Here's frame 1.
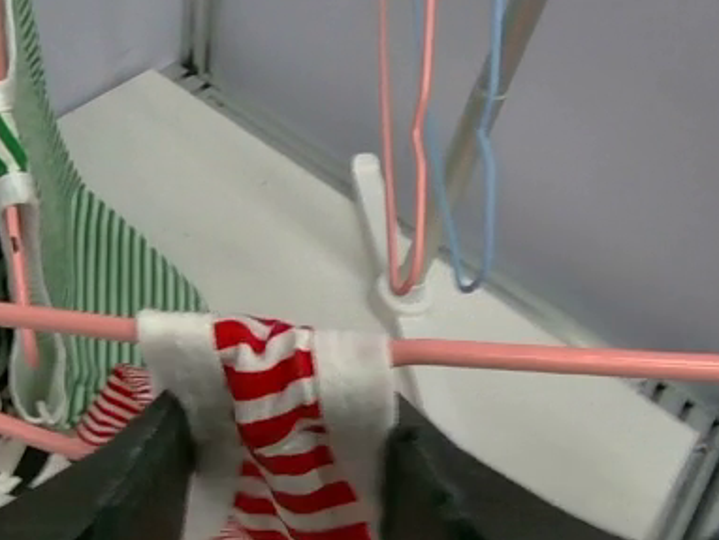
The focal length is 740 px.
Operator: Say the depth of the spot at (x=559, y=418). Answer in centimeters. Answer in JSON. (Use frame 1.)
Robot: {"result_cm": 67.2}
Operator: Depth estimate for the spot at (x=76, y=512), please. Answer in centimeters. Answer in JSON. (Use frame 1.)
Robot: {"result_cm": 8.0}
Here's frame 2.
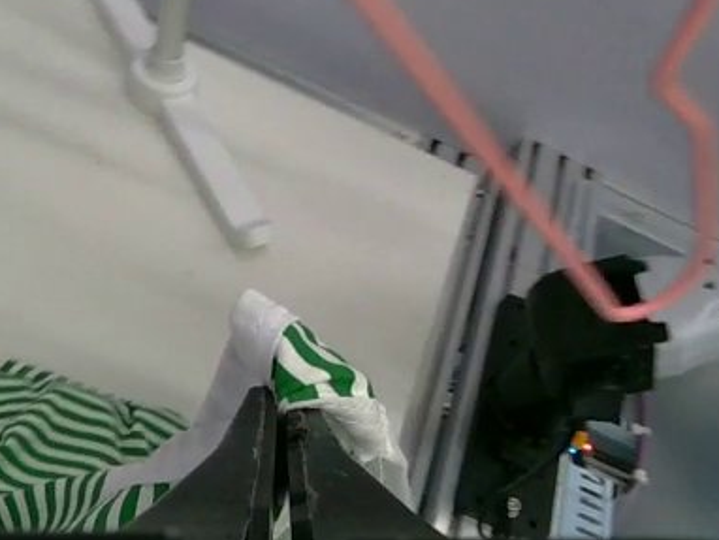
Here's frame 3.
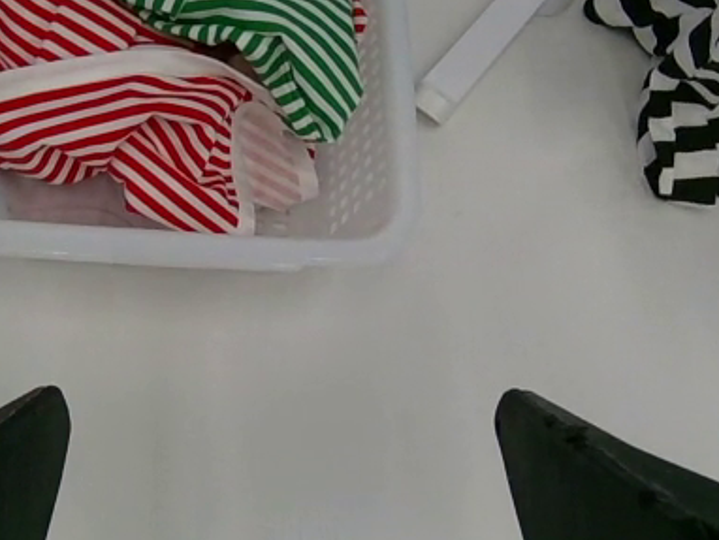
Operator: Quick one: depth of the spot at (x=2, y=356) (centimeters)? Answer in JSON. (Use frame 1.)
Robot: {"result_cm": 37.2}
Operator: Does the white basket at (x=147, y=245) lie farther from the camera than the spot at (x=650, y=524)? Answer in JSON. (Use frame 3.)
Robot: {"result": true}
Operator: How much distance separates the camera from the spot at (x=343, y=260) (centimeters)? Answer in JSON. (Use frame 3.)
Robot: {"result_cm": 35.2}
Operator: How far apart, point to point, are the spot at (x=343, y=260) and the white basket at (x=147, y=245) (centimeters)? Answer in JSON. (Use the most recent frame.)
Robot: {"result_cm": 9.2}
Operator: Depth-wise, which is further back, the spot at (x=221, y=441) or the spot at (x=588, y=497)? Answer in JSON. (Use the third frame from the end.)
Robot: {"result": "spot at (x=588, y=497)"}
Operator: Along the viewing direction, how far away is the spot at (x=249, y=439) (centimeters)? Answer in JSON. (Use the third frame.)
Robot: {"result_cm": 40.4}
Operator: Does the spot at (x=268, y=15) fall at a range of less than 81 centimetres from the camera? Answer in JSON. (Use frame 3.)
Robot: {"result": true}
